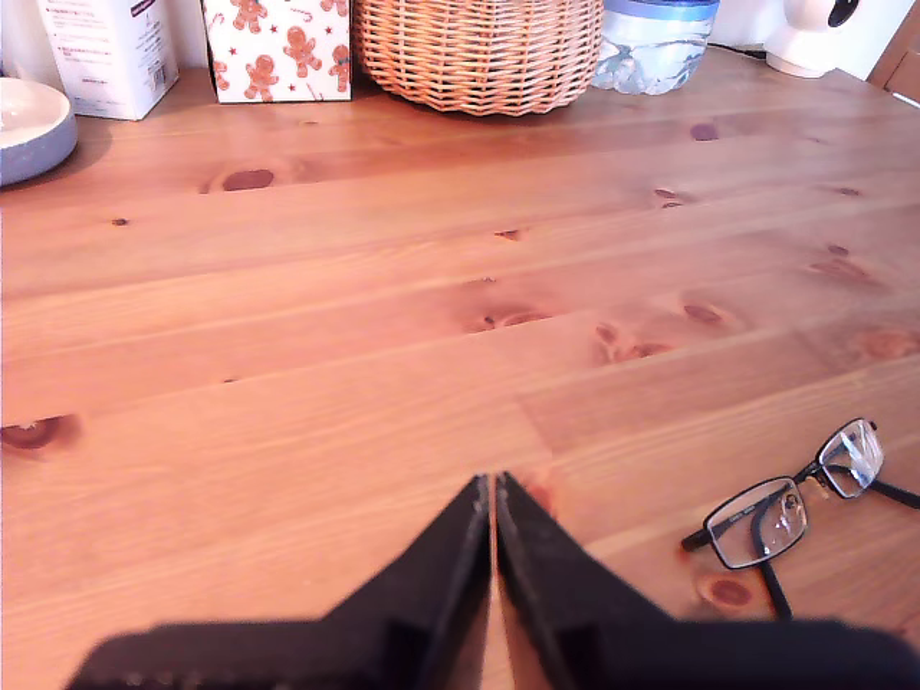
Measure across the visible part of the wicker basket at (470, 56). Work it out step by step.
Real span ≈ 18.7 cm
Opposite edges: (358, 57), (597, 57)
Apparent span = 597 - 358 = 239 px
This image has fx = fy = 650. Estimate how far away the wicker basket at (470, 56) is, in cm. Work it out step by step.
Distance = focal length × real span / apparent span = 650 × 18.7 / 239 = 50.9 cm
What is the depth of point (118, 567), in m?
0.239
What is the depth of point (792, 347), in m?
0.338
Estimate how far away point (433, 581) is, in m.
0.089
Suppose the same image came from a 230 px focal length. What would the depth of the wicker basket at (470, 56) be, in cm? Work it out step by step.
Distance = focal length × real span / apparent span = 230 × 18.7 / 239 = 18.0 cm
